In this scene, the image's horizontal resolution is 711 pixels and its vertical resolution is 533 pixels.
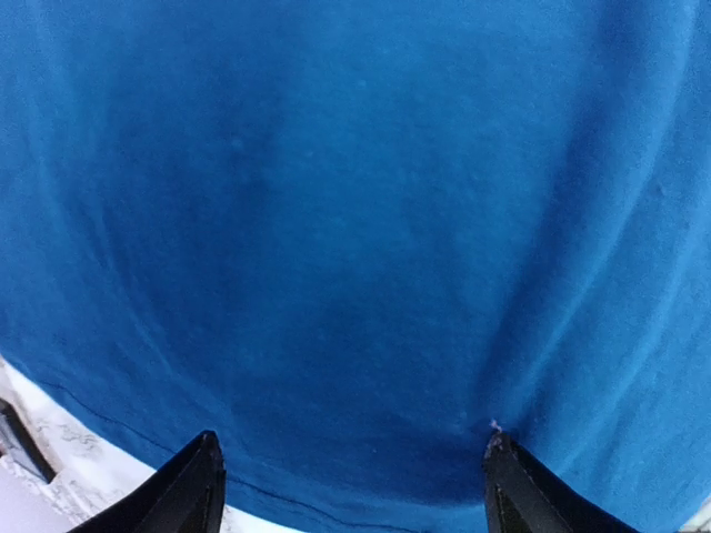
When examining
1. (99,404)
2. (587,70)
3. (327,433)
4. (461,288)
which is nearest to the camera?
(587,70)

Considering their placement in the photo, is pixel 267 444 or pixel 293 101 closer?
pixel 293 101

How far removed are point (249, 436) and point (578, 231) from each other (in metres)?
0.110

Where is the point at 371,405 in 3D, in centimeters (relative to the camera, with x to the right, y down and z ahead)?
(0.5, 3.9, 9.6)

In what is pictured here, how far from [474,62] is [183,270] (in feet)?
0.276

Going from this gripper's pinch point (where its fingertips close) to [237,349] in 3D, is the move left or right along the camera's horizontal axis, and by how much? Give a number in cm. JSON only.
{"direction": "left", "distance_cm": 3.2}

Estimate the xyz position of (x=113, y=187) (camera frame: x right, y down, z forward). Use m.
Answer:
(-0.065, -0.020, 0.088)

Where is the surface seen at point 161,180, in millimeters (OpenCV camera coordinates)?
(-47, -20, 84)

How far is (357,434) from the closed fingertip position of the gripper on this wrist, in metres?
0.009

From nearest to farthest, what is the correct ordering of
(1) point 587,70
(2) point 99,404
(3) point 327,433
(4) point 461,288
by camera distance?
(1) point 587,70
(4) point 461,288
(3) point 327,433
(2) point 99,404

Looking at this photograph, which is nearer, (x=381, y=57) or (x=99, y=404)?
(x=381, y=57)

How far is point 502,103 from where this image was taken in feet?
0.216

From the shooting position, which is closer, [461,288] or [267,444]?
[461,288]

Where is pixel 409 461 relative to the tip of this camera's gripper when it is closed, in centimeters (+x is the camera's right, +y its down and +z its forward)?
(1.7, 0.7, 0.9)

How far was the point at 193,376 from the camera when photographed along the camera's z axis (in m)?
0.107

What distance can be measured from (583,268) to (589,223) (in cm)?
1.0

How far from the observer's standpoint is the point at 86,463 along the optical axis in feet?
0.511

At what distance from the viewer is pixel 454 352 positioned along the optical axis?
0.283 ft

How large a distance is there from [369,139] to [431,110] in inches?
0.54

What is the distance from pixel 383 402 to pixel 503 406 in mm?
32

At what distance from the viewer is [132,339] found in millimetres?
108

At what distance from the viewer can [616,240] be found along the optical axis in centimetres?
6.9

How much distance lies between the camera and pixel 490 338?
8.4 cm

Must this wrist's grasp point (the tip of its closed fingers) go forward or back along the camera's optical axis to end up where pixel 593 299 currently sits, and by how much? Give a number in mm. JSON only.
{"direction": "back", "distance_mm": 18}

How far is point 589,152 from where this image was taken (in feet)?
0.211

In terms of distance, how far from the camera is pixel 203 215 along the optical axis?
8.6 centimetres

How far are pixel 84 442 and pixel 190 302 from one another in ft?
0.435
